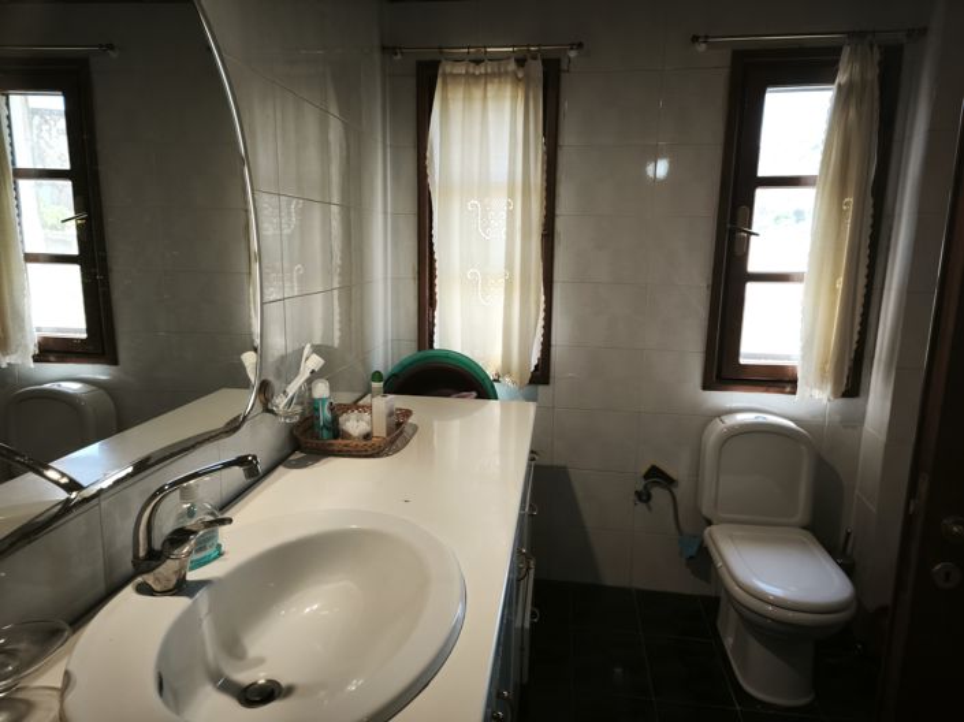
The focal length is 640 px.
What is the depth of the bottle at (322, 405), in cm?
180.9
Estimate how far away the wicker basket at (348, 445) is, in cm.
184.7
